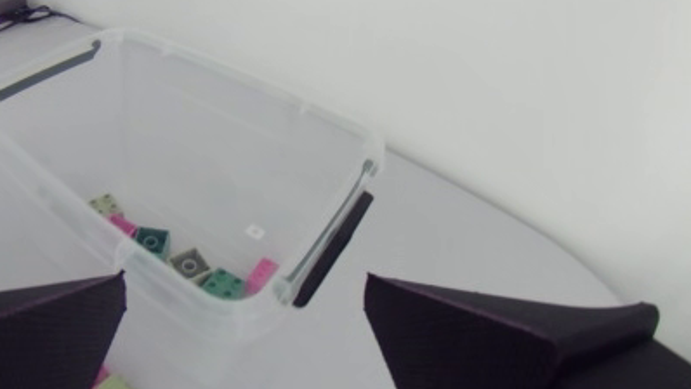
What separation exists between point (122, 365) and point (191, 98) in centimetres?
24.0

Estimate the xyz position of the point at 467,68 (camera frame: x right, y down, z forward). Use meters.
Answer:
(0.174, -0.167, 0.506)

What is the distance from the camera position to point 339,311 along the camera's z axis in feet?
1.221

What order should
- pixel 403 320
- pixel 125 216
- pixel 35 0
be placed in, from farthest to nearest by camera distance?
pixel 35 0 → pixel 125 216 → pixel 403 320

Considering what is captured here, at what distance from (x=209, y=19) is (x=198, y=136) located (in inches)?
14.47

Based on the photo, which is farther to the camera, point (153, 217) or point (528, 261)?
point (528, 261)

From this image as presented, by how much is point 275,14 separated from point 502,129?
1.244 ft

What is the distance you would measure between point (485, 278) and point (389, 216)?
14.6 cm

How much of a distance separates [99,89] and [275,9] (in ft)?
1.064

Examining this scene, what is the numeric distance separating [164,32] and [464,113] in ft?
1.801

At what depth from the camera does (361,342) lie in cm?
35.4

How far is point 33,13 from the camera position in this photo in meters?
0.663

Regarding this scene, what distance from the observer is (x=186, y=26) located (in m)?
0.620

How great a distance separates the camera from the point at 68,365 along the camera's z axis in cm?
5.9

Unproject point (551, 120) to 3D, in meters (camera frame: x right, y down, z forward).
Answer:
(0.296, -0.098, 0.498)

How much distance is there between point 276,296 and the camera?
0.550ft

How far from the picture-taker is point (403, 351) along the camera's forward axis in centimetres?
8.7

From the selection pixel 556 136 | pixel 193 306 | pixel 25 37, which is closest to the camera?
pixel 193 306

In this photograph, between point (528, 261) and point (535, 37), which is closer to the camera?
point (535, 37)

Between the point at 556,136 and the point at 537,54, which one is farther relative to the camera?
the point at 556,136

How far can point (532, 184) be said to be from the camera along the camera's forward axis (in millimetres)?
559

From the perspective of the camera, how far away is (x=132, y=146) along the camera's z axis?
38.2 centimetres

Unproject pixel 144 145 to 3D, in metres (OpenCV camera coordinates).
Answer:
(-0.209, -0.052, 0.375)
